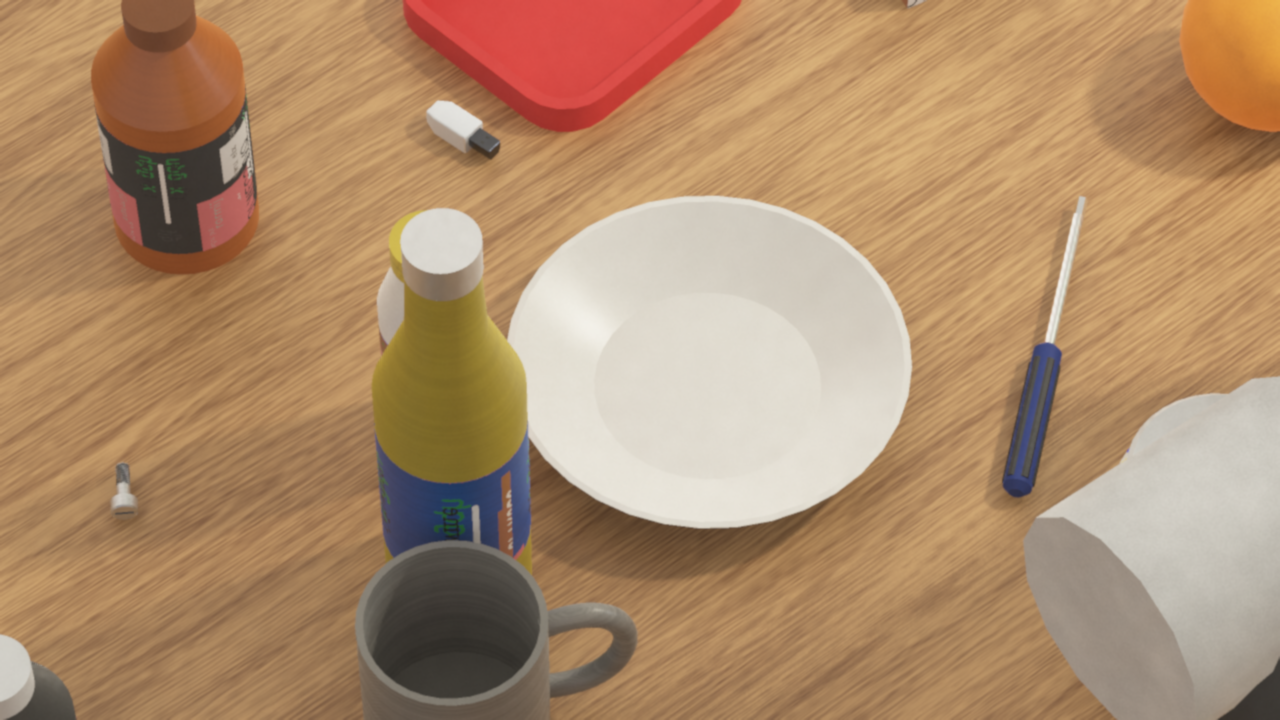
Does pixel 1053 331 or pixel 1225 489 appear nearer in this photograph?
pixel 1225 489

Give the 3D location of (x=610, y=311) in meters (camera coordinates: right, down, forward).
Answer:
(-0.013, -0.021, 1.774)

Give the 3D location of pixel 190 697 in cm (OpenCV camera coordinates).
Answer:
(-18.2, 13.7, 167.1)

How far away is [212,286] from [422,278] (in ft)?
0.971

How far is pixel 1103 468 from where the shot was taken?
1.738 meters

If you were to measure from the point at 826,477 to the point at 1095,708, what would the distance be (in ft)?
0.482

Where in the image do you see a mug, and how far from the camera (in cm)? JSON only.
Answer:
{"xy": [471, 638], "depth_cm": 167.0}

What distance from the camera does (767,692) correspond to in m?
1.674

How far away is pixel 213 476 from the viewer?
1.732m

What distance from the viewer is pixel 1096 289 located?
5.877 feet

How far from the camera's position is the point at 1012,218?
181.3cm

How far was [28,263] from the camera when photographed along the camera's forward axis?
5.890 feet

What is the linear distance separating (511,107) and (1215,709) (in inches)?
24.03

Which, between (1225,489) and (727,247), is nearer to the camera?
(1225,489)

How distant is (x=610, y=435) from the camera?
1740 millimetres

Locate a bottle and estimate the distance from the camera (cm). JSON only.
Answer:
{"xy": [175, 138], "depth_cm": 171.5}

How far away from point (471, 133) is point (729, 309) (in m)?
0.145

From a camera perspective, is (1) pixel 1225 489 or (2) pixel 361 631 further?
(2) pixel 361 631

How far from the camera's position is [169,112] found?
5.603 ft
